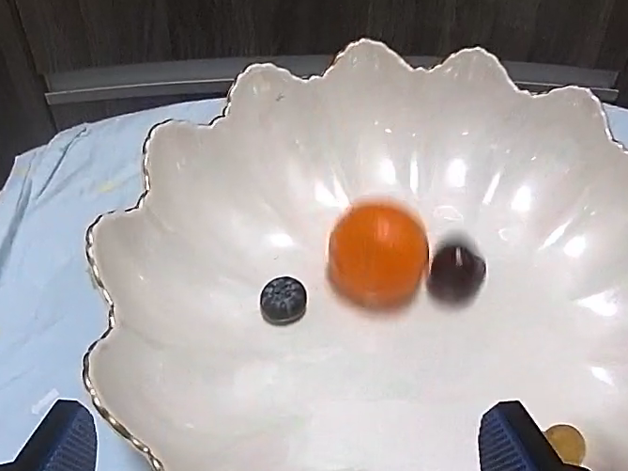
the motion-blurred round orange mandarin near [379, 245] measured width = 45 millimeters
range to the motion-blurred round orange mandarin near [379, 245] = 248 millimeters
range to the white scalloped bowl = 224 millimeters
